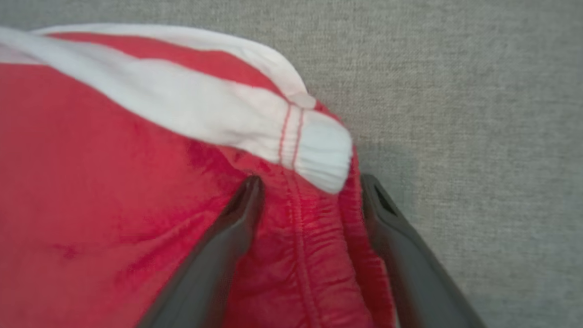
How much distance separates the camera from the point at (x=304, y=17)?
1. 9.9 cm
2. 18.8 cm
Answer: 1
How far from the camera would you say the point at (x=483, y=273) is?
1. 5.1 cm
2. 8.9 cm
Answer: 2
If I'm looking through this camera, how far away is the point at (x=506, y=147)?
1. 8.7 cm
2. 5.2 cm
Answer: 1
